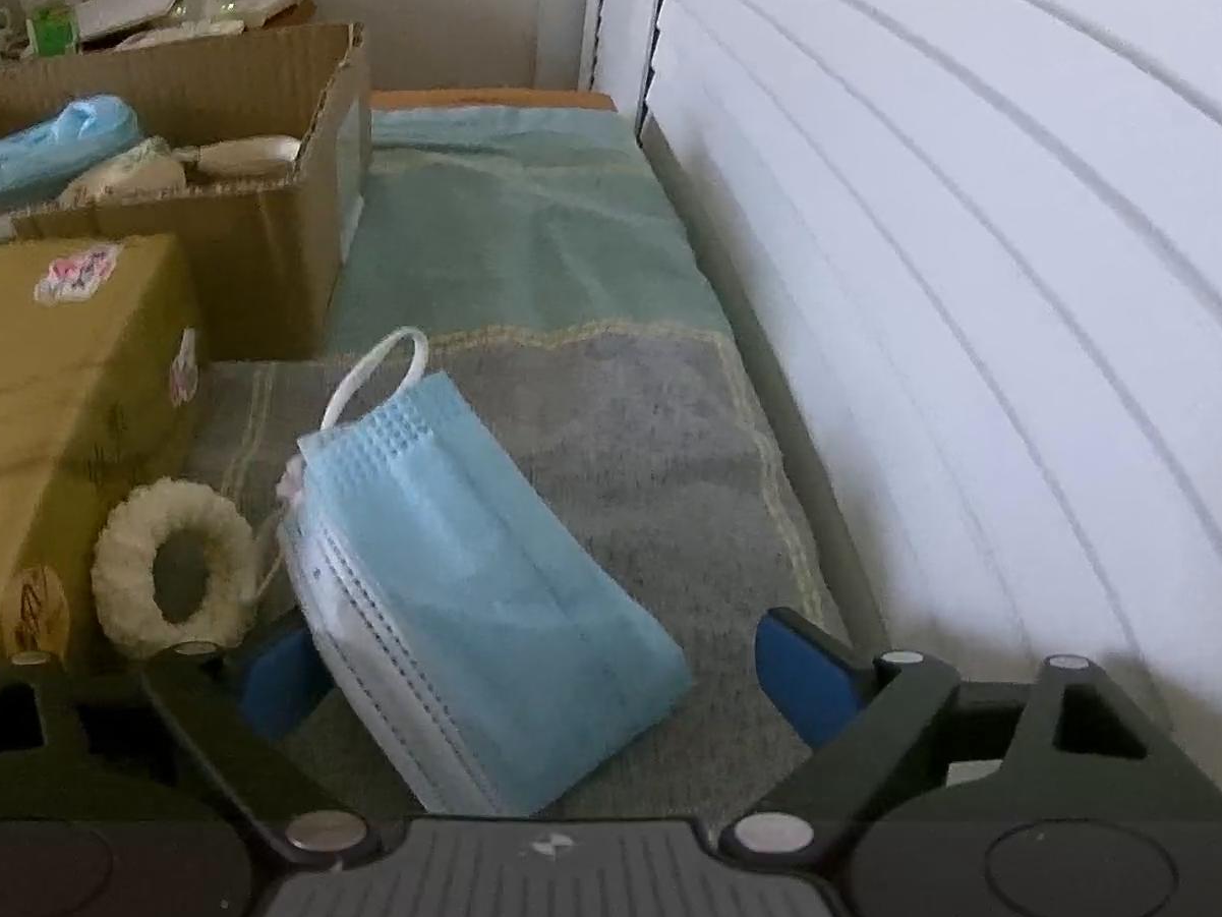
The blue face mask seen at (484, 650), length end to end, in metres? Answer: 0.085 m
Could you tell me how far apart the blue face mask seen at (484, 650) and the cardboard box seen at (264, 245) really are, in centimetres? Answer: 12.9 cm
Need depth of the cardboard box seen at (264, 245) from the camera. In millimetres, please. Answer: 194 mm
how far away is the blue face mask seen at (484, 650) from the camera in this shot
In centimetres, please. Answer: 13.1 cm
